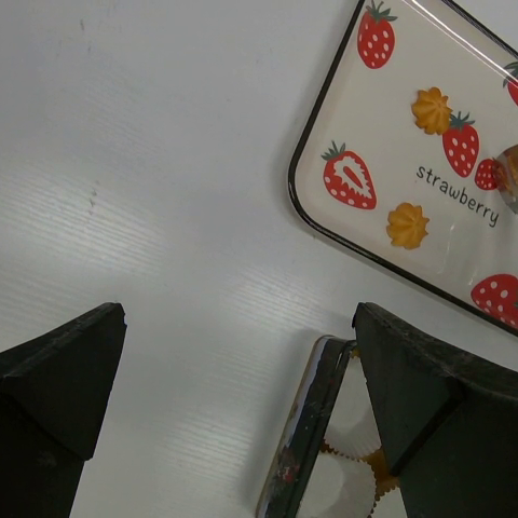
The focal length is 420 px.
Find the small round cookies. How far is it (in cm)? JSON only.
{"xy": [408, 225], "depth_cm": 39.3}
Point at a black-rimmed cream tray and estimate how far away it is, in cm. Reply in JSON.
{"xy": [382, 108], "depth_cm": 38.7}
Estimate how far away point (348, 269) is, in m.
0.375
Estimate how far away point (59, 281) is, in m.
0.303
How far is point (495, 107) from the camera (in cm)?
42.9
